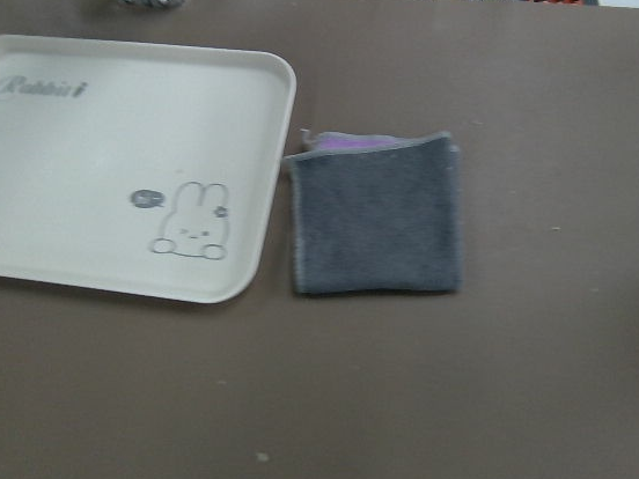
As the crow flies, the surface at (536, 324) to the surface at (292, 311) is 174 millimetres.
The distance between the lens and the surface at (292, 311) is 394 millimetres.
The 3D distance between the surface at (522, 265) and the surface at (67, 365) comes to 340 millimetres.
